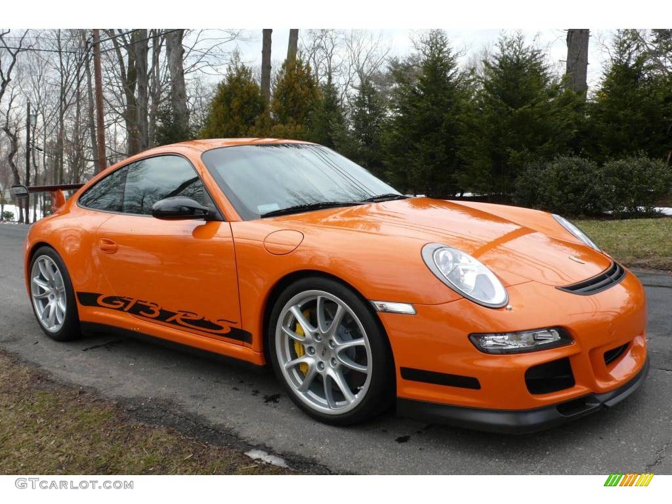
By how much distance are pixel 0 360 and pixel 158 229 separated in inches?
63.2

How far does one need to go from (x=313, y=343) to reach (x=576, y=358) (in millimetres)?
1185

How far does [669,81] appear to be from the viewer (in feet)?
48.2

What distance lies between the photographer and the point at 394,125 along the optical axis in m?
15.9

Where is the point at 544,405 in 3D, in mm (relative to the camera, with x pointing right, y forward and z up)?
(838, 2377, -619)

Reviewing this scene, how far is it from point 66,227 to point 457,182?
11796 millimetres

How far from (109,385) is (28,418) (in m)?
0.55

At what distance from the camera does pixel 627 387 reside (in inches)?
104

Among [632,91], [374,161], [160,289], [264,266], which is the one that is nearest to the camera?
[264,266]

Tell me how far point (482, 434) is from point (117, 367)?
243cm

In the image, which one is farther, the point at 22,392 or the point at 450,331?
the point at 22,392

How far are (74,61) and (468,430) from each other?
4011cm

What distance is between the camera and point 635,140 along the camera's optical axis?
14.5 metres

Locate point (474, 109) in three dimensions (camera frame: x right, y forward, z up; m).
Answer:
(3.36, 14.36, 3.45)

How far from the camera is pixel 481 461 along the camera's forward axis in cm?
245

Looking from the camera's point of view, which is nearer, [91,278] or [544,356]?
[544,356]

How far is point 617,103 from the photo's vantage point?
14625mm

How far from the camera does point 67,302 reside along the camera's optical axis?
169 inches

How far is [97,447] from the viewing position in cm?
269

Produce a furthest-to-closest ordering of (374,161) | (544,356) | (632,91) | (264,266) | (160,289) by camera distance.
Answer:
(374,161)
(632,91)
(160,289)
(264,266)
(544,356)

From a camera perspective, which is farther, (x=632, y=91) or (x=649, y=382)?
(x=632, y=91)

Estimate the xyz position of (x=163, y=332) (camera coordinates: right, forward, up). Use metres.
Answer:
(-1.05, 3.61, -0.49)

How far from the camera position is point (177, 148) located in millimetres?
3814
